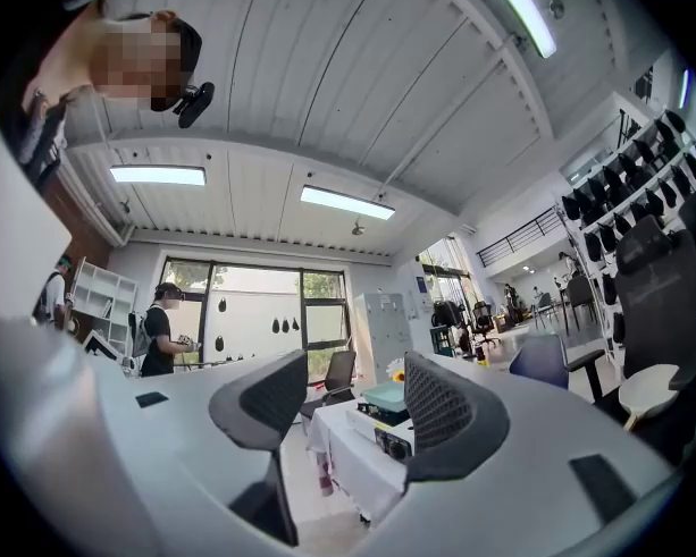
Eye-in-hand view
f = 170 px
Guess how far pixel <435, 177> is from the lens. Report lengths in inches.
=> 77 in.
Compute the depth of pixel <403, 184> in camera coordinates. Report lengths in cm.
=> 202 cm.
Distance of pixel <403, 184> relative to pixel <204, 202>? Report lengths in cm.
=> 272 cm.
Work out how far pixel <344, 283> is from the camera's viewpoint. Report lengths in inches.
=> 149 in.
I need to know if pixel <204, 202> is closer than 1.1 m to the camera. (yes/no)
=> No.
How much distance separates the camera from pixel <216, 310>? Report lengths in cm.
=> 258 cm.
